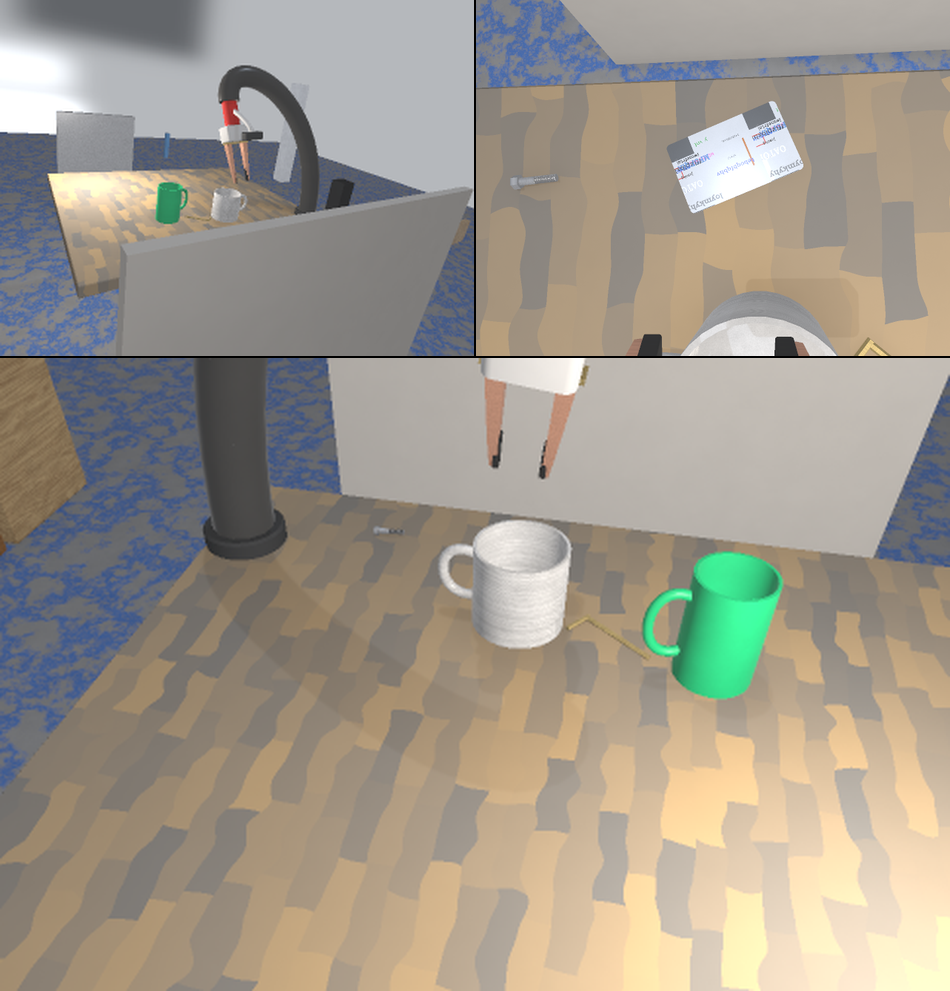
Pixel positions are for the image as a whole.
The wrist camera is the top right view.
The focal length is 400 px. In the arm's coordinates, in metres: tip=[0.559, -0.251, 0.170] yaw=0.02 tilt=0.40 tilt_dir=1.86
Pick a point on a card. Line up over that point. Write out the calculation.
Card: at (734, 157)
Where the gripper would land: (742, 290)
Error right in the image ≈ -0.006 m
Error up in the image ≈ 0.093 m
Image right, in the arm's axes = (cos(yaw), sin(yaw)) = (cos(0.02), sin(0.02)) = (1.000, 0.020)
Image up, in the arm's axes = (-sin(yaw), cos(yaw)) = (-0.020, 1.000)
Move = error right × image right + error up × image up = -0.006 × (1.000, 0.020) + 0.093 × (-0.020, 1.000) = (-0.008, 0.093) m
Target = tip + move = (0.559, -0.251) + (-0.008, 0.093) = (0.551, -0.158) m
Length of the move = √((-0.008)² + 0.093²) = 0.093 m
Already lined up (within 0.02 m)? 0.093 ≥ 0.02, so no
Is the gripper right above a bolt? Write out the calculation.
Bolt: at (522, 181)
Where the gripper would land: (742, 290)
Error right in the image ≈ -0.163 m
Error up in the image ≈ 0.075 m
Image right, in the arm's axes = (cos(yaw), sin(yaw)) = (cos(0.02), sin(0.02)) = (1.000, 0.020)
Image up, in the arm's axes = (-sin(yaw), cos(yaw)) = (-0.020, 1.000)
Move = error right × image right + error up × image up = -0.163 × (1.000, 0.020) + 0.075 × (-0.020, 1.000) = (-0.165, 0.072) m
Target = tip + move = (0.559, -0.251) + (-0.165, 0.072) = (0.394, -0.179) m
Length of the move = √((-0.165)² + 0.072²) = 0.180 m
Lined up (within 0.02 m)? 0.180 ≥ 0.02, so no
